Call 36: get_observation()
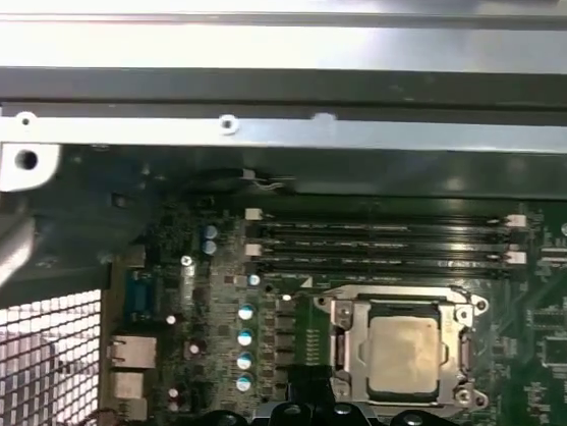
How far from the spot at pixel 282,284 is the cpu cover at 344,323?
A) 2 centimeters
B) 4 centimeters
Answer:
B) 4 centimeters
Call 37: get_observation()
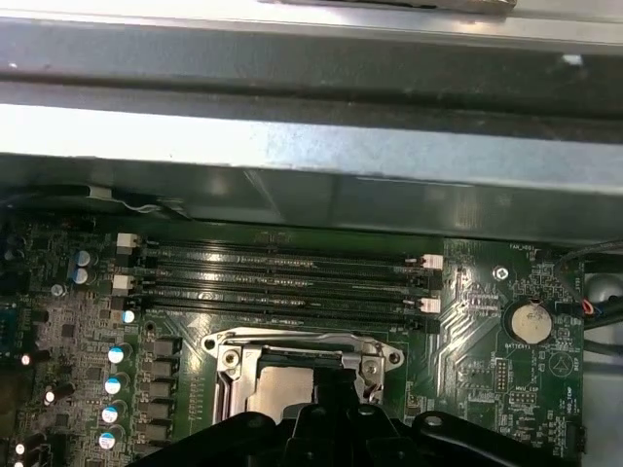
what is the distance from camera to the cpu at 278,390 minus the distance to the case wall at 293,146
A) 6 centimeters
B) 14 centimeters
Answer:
B) 14 centimeters
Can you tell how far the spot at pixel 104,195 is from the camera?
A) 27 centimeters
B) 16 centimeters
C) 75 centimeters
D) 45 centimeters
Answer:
B) 16 centimeters
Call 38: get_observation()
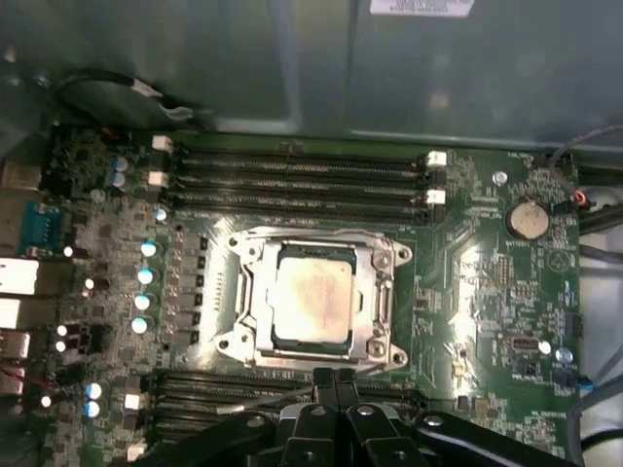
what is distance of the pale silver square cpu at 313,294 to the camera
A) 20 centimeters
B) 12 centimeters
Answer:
A) 20 centimeters
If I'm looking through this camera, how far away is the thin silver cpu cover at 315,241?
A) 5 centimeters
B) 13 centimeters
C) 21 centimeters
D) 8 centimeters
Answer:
C) 21 centimeters
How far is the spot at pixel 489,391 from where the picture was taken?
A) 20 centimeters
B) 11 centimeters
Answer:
A) 20 centimeters
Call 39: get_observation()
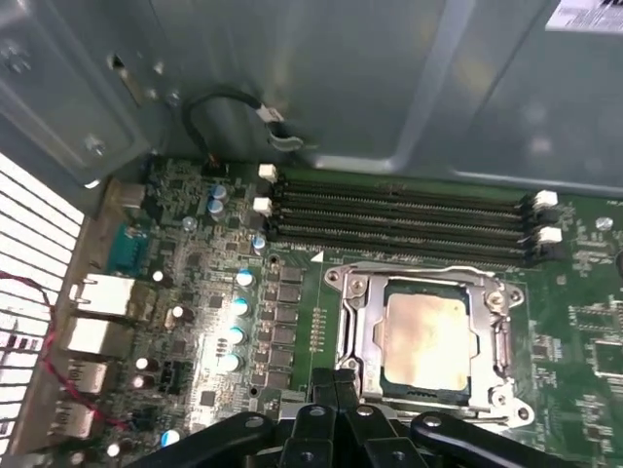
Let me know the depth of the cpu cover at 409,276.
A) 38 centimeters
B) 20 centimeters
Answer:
B) 20 centimeters
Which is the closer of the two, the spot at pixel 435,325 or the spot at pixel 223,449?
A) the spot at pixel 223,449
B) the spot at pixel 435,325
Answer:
A) the spot at pixel 223,449
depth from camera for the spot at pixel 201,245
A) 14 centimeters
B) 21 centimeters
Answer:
B) 21 centimeters
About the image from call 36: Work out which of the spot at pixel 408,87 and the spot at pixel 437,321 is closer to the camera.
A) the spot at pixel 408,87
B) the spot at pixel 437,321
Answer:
A) the spot at pixel 408,87
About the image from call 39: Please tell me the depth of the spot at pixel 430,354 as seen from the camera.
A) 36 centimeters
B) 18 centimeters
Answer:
B) 18 centimeters
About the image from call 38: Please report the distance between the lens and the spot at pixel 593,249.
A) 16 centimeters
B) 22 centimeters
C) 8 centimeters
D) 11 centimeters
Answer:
B) 22 centimeters
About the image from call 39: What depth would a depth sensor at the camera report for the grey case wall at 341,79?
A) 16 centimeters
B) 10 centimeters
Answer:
A) 16 centimeters
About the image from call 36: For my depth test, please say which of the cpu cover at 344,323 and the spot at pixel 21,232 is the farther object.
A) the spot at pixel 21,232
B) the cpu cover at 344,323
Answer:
B) the cpu cover at 344,323
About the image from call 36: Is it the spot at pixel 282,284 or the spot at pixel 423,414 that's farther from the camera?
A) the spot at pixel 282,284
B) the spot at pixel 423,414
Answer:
A) the spot at pixel 282,284
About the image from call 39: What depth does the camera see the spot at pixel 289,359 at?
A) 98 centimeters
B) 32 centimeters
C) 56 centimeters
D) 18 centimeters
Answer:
D) 18 centimeters
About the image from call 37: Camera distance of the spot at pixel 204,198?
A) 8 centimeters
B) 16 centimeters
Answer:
B) 16 centimeters
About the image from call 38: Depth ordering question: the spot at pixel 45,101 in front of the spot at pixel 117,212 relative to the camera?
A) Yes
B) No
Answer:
A) Yes
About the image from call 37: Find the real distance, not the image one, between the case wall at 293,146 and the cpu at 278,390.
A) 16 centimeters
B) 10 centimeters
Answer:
A) 16 centimeters
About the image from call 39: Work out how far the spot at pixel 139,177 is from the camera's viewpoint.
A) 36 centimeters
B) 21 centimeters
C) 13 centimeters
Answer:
B) 21 centimeters
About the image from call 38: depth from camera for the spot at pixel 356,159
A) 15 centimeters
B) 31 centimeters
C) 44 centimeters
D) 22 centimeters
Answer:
D) 22 centimeters
